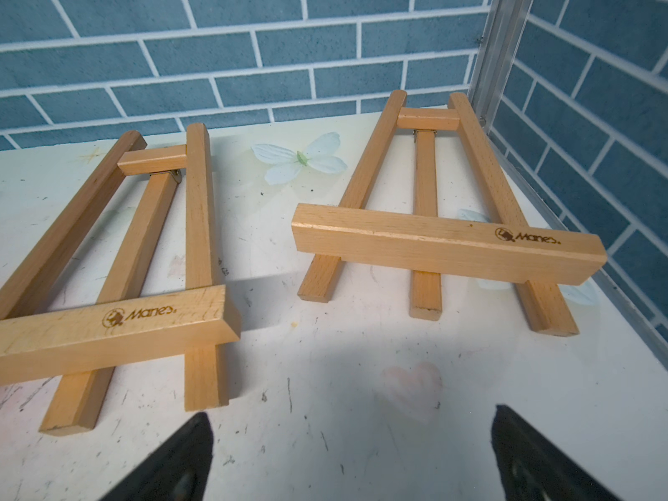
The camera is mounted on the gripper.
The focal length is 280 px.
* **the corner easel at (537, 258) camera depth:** 17.2cm
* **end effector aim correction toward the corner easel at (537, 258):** right 11.6cm, then up 1.2cm
